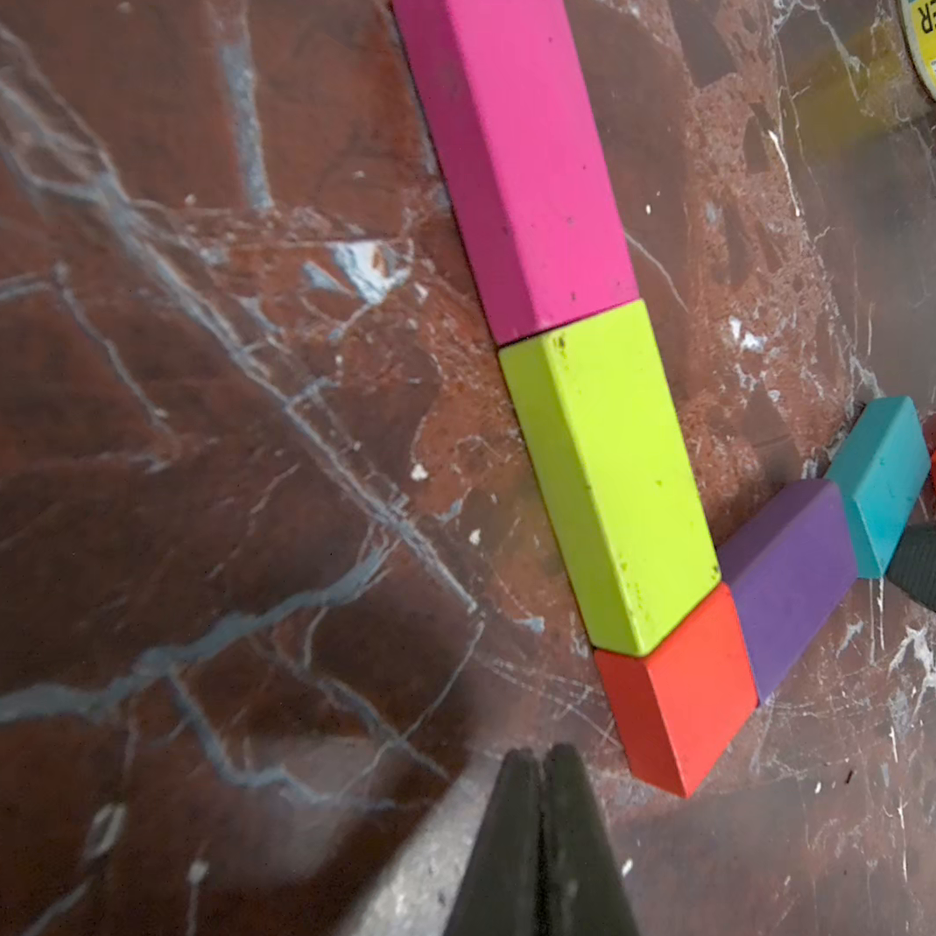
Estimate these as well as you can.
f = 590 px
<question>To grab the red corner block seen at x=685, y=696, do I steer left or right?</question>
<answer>Right.</answer>
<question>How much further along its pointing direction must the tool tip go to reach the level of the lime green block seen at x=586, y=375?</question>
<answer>About 3.8 cm.</answer>
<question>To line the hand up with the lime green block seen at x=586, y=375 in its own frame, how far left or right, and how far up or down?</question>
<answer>Right: 0.8 cm, up: 5.0 cm.</answer>
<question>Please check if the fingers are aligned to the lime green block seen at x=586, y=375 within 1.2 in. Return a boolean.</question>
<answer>False</answer>
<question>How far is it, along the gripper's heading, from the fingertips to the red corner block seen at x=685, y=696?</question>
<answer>About 2.1 cm.</answer>
